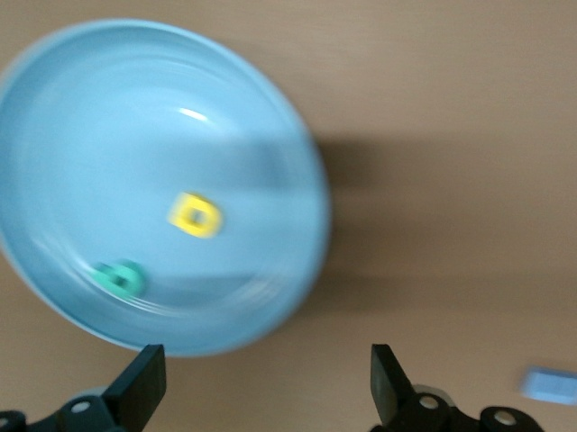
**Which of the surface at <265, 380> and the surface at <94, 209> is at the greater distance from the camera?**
the surface at <265, 380>

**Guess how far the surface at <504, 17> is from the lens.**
roughly 0.180 m

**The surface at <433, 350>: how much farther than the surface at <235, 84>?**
roughly 0.063 m

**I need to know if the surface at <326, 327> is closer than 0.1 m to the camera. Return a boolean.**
false

